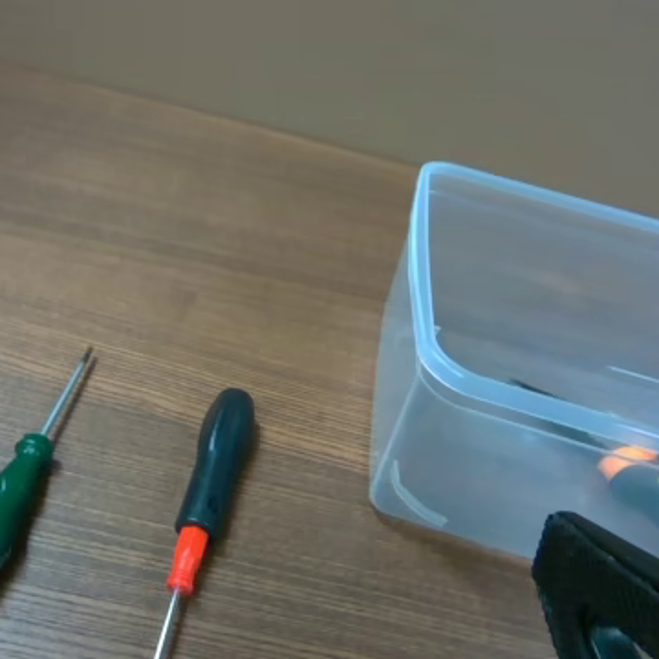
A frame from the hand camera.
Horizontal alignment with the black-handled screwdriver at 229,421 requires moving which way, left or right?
The answer is left.
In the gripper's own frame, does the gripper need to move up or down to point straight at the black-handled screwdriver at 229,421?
Shift down.
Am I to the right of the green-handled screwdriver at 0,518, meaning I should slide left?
yes
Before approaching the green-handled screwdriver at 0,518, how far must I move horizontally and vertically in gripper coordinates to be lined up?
Move the gripper 96 mm to the left and 87 mm down.
